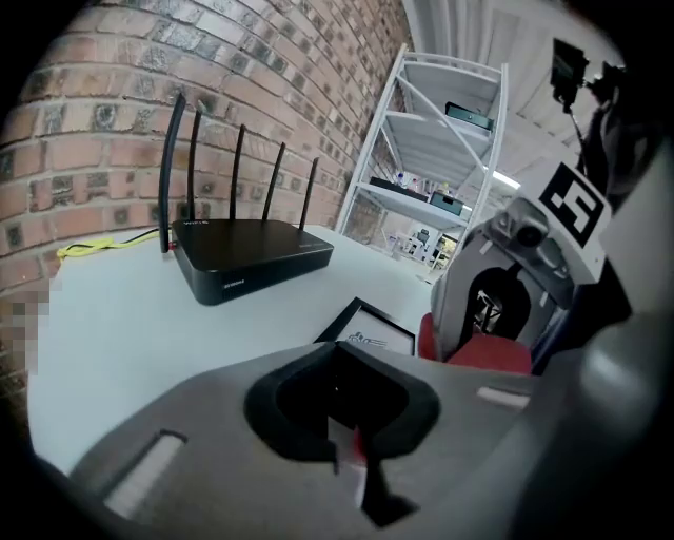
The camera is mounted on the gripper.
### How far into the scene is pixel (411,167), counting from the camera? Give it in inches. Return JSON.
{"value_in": 48.5}

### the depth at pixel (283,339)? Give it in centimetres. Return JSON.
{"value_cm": 14.1}

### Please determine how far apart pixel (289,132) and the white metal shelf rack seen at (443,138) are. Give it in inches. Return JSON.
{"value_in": 31.5}

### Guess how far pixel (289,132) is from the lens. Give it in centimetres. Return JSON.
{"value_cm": 38.4}

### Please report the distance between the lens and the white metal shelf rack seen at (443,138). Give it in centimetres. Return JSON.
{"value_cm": 61.7}

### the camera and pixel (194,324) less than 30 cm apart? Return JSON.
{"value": true}

